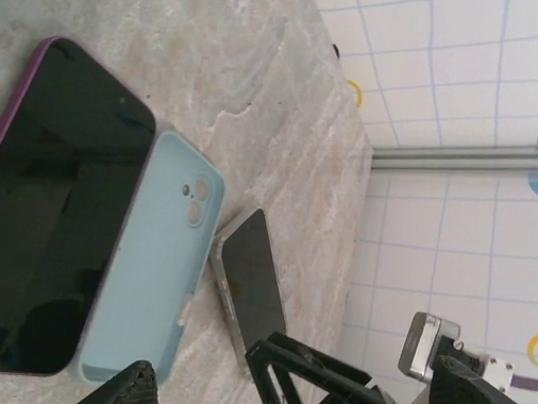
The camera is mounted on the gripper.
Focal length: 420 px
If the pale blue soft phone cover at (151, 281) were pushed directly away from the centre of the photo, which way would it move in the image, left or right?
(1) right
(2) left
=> 2
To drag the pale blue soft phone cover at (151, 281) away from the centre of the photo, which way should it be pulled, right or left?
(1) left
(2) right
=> 1
